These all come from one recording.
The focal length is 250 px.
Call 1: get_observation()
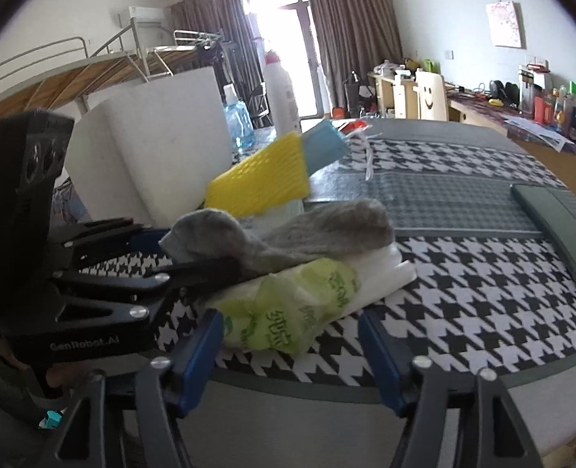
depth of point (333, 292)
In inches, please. 4.8 in
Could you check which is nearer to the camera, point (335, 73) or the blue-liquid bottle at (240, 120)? the blue-liquid bottle at (240, 120)
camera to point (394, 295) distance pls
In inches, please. 5.4 in
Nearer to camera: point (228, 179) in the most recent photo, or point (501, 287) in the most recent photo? point (501, 287) in the most recent photo
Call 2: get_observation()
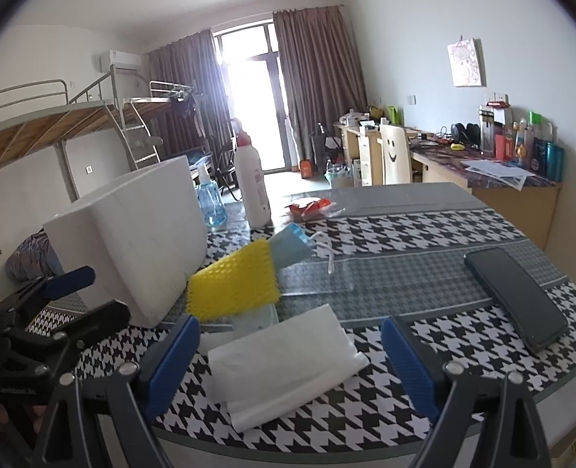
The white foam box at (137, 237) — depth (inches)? 8.9 in
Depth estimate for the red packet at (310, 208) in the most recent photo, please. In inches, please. 16.6 in
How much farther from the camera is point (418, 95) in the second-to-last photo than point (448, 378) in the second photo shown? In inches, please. 38.5 in
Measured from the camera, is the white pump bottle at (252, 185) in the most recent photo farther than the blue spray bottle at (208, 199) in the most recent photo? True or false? false
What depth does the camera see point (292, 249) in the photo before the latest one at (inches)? 5.8 in
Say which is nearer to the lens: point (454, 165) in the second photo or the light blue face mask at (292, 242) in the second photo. the light blue face mask at (292, 242) in the second photo
